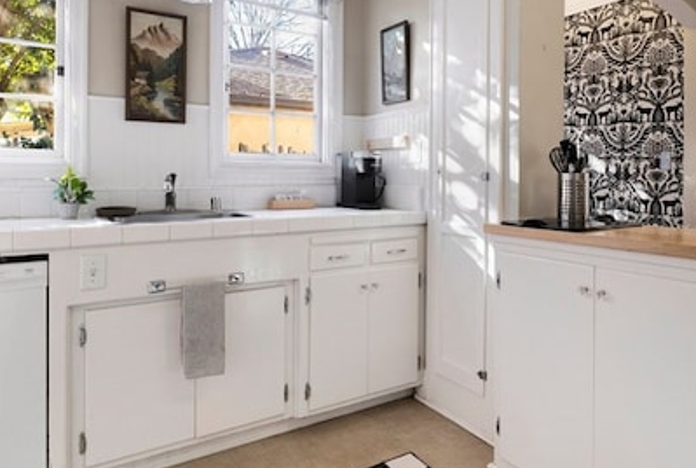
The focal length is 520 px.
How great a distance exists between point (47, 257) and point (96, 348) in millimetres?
401

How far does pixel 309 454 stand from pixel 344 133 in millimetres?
1905

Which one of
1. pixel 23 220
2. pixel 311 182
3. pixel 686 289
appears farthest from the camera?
pixel 311 182

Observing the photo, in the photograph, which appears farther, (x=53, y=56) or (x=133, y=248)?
(x=53, y=56)

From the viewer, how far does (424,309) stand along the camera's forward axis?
9.75 feet

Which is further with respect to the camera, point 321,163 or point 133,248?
point 321,163

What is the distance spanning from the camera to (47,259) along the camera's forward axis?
84.5 inches

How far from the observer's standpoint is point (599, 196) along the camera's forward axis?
4.23 meters

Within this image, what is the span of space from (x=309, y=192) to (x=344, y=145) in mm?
395

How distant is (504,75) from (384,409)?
1870 mm

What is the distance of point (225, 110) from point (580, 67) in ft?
10.5

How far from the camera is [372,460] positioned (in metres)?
2.43

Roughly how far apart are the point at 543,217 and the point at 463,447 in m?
1.14

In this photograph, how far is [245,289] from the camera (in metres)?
2.50

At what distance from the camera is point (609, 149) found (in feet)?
13.5

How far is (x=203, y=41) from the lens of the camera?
9.84ft

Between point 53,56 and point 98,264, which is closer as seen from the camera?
point 98,264

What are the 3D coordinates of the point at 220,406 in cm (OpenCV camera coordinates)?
(-55, 75, 250)

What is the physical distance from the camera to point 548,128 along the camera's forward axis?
2.36m

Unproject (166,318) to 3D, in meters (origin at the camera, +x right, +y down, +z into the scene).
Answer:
(-0.74, 0.34, 2.36)

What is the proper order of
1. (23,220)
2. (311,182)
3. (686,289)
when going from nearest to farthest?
1. (686,289)
2. (23,220)
3. (311,182)

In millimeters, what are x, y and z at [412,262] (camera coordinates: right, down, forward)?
(371, 154, 2917)

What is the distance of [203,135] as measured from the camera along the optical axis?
9.98 ft
